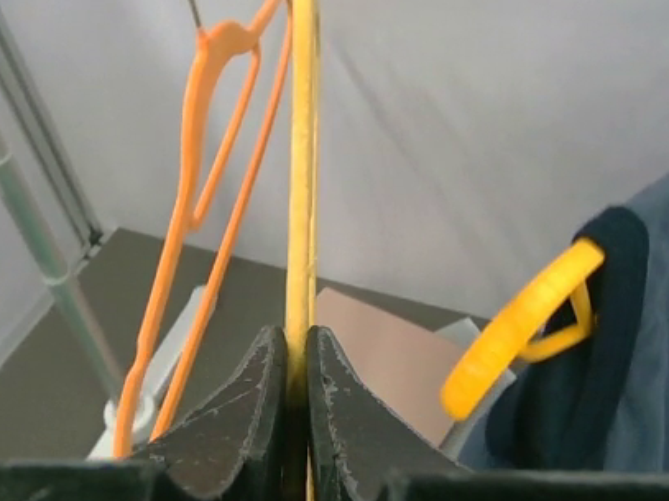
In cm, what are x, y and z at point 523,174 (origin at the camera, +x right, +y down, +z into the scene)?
(18.0, -7.2, 62.1)

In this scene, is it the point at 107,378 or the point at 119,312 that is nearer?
the point at 107,378

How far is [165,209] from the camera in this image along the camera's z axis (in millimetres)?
879

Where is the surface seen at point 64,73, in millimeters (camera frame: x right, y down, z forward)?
(-323, -213, 758)

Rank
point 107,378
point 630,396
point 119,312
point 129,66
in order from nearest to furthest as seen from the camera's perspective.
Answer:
point 630,396 < point 107,378 < point 129,66 < point 119,312

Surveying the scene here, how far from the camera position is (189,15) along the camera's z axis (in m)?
0.632

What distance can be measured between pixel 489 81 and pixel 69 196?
0.621 m

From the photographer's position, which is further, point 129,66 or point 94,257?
point 94,257

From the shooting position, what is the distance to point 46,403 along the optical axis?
743 mm

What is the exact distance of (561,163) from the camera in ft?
1.957

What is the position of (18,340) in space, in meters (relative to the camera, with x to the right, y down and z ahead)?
(-0.418, 0.120, 0.835)

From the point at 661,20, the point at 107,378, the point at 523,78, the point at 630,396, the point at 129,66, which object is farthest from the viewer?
the point at 129,66

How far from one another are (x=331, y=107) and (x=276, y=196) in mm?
161

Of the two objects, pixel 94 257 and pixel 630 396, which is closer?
pixel 630 396

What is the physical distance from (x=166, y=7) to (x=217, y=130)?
0.148 meters

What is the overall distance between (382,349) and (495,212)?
204mm

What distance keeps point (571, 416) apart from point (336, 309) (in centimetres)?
48.6

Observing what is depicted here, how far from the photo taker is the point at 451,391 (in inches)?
9.28

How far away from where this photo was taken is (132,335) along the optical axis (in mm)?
806

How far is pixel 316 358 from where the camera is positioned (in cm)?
11.7

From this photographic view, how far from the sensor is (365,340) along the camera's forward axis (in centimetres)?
75.9

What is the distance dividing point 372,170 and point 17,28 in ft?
1.467

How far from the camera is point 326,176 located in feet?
2.360
